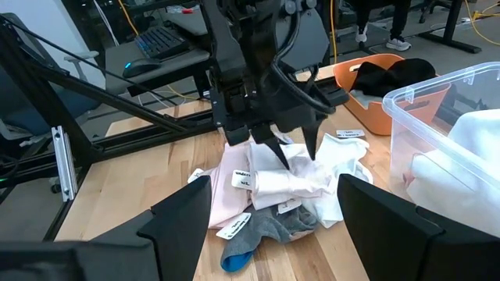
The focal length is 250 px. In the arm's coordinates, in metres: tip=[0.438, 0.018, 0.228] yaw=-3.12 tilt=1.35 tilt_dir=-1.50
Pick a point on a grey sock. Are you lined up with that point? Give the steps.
Grey sock: pixel (266, 231)
Spot straight below the gripper: below the picture
Offset right in the picture ≈ -0.044 m
Offset up in the picture ≈ 0.131 m
Picture right, in the arm's axes = (cos(yaw), sin(yaw)) = (cos(-3.12), sin(-3.12)) = (-1.000, -0.022)
Picture up, in the arm's axes = (-sin(yaw), cos(yaw)) = (0.022, -1.000)
Move = offset right × picture right + offset up × picture up = -0.044 × (-1.000, -0.022) + 0.131 × (0.022, -1.000) = (0.047, -0.130) m
New position = tip + move = (0.438, 0.018) + (0.047, -0.130) = (0.485, -0.112) m
Length of the move = √(0.047² + (-0.130)²) = 0.138 m
Lined up (within 0.02 m)? 0.138 ≥ 0.02, so no
